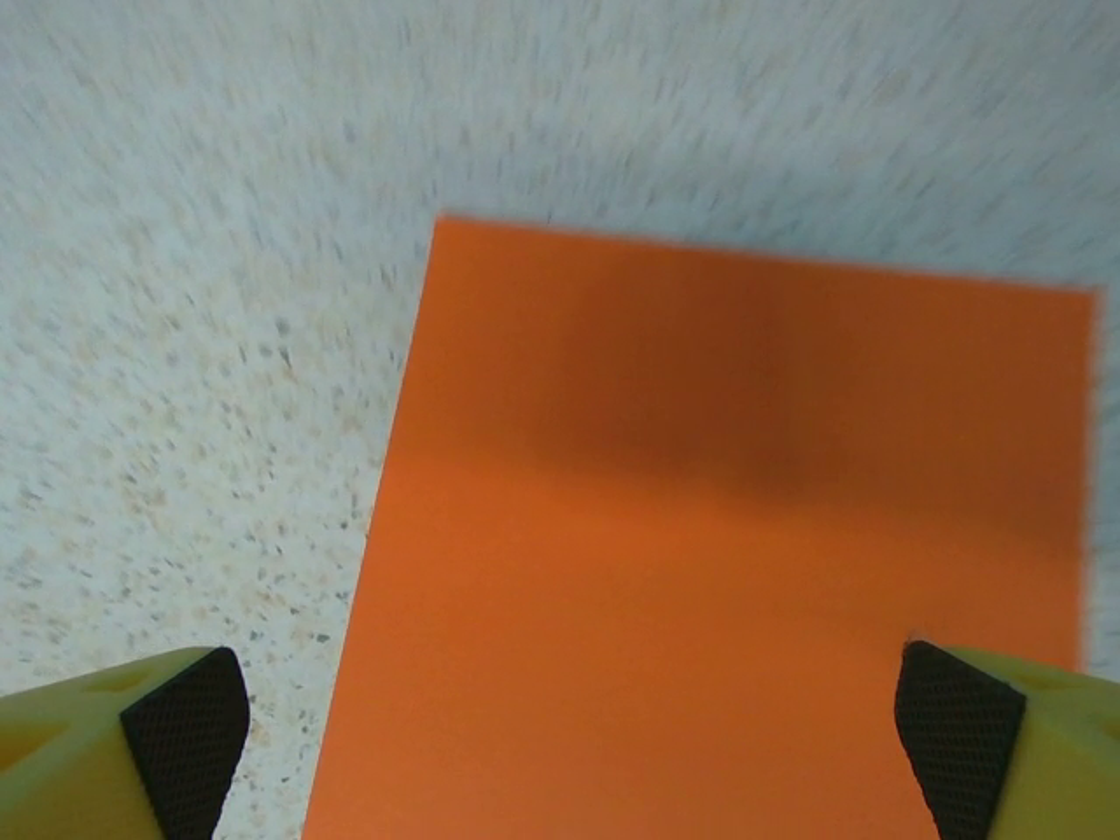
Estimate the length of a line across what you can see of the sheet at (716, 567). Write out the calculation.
Actual size ≈ 18.9 cm
Edge pixels: (371, 527), (1080, 610)
Apparent size = sqrt((1080 - 371)^2 + (610 - 527)^2) = 714 px
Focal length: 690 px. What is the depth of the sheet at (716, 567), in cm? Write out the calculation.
Distance from the camera = focal length * actual size / apparent size = 690 * 18.9 / 714 = 18.3 cm
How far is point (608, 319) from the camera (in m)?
0.202
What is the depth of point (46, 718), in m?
0.070
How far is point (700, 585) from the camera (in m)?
0.184
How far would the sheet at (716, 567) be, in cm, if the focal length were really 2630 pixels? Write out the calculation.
Distance from the camera = focal length * actual size / apparent size = 2630 * 18.9 / 714 = 69.6 cm
